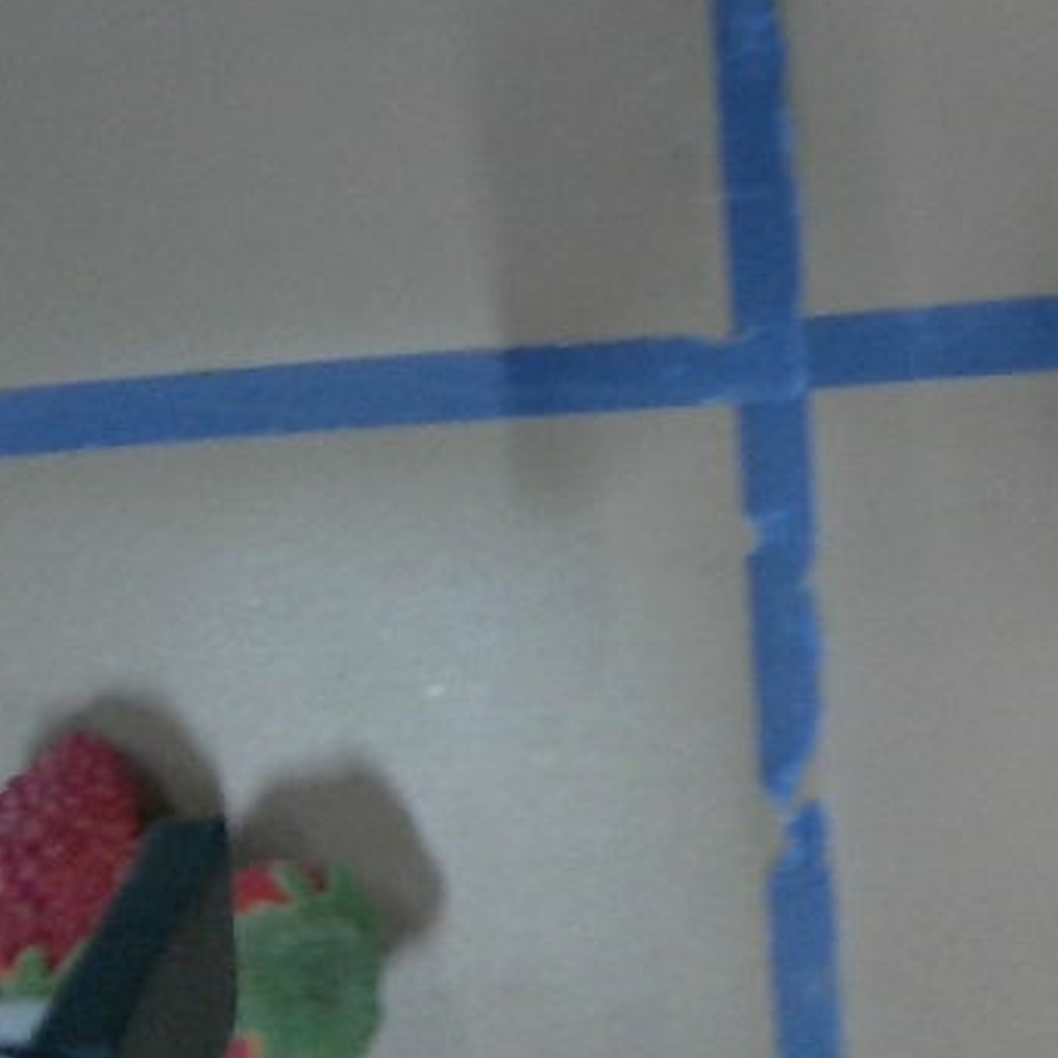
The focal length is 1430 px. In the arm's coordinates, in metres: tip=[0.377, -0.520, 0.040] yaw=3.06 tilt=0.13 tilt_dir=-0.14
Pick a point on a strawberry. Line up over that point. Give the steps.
Strawberry: pixel (23, 881)
Where the gripper would land: (675, 709)
Gap right in the image ≈ -0.086 m
Gap up in the image ≈ -0.017 m
Image right, in the arm's axes = (cos(yaw), sin(yaw)) = (cos(3.06), sin(3.06)) = (-0.997, 0.082)
Image up, in the arm's axes = (-sin(yaw), cos(yaw)) = (-0.082, -0.997)
Move = gap right * image right + gap up * image up = -0.086 * (-0.997, 0.082) + (-0.017) * (-0.082, -0.997) = (0.087, 0.010) m
Target = tip + move = (0.377, -0.520) + (0.087, 0.010) = (0.464, -0.510) m
Distance to move = sqrt(0.087^2 + 0.010^2) = 0.088 m
Lined up to begin with (within 0.02 m)? 0.088 >= 0.02, so no
